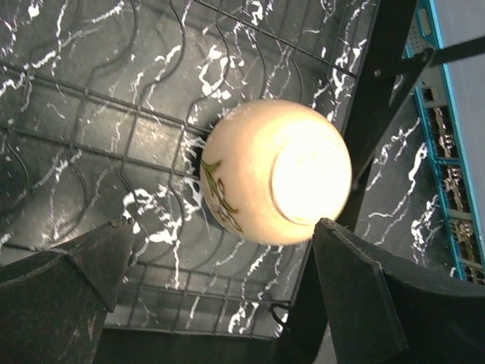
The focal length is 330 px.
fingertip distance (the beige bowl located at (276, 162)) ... 0.073 m
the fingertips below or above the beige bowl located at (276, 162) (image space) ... below
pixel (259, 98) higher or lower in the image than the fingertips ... higher
